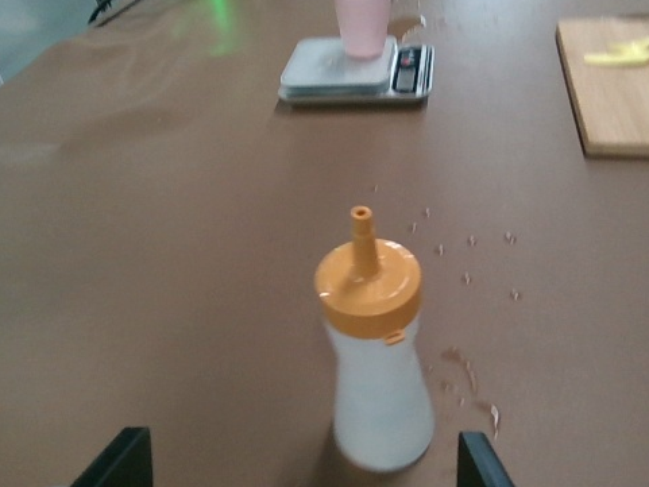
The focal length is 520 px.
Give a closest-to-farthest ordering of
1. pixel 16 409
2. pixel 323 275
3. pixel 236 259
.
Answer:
pixel 323 275 → pixel 16 409 → pixel 236 259

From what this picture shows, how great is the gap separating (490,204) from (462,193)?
0.107 ft

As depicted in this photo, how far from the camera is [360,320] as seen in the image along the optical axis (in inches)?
9.65

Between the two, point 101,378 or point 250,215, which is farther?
point 250,215

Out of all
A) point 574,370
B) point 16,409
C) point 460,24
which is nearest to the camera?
point 574,370

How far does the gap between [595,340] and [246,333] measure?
0.920 feet

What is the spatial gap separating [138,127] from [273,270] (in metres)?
0.361

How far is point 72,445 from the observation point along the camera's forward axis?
38.9 centimetres

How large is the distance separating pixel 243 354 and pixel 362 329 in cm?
20.4

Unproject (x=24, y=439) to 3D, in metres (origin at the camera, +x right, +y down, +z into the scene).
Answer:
(-0.227, 0.149, 0.399)

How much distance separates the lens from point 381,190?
0.559m

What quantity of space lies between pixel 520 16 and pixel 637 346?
646mm

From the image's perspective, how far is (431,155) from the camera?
1.953ft

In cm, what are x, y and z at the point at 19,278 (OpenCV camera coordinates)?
(-30.6, 3.5, 53.2)

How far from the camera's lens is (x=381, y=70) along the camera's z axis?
682 millimetres

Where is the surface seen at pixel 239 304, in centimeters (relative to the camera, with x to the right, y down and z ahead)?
(-7.5, 5.4, 46.9)

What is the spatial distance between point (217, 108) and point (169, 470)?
0.511 meters

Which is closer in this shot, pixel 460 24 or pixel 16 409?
pixel 16 409

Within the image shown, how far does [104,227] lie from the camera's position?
22.63 inches

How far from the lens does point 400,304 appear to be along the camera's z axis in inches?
9.61

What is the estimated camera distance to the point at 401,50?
750 millimetres

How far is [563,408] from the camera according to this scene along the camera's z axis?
35.8 centimetres
